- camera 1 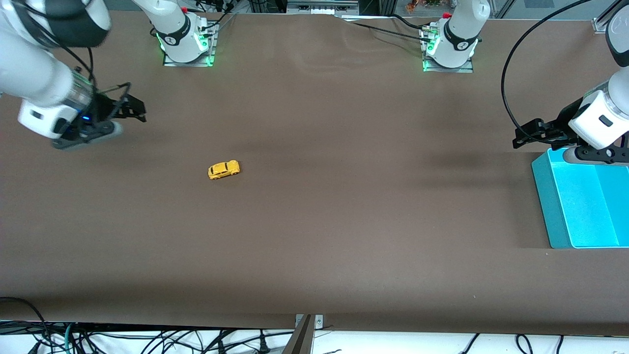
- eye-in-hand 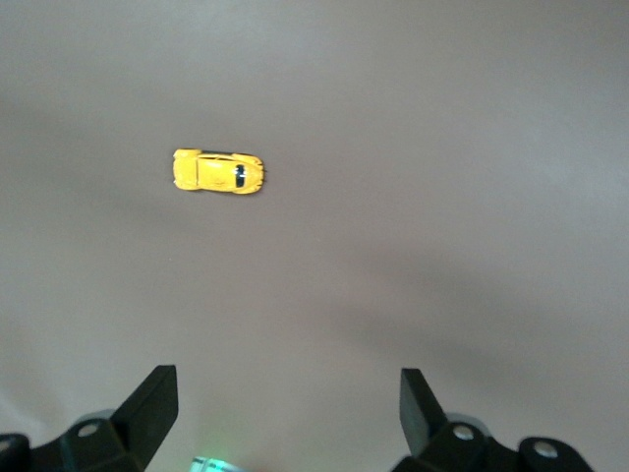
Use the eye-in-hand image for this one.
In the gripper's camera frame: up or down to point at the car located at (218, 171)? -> Go up to aim at the car located at (218, 171).
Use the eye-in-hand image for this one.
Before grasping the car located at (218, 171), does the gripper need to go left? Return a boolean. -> true
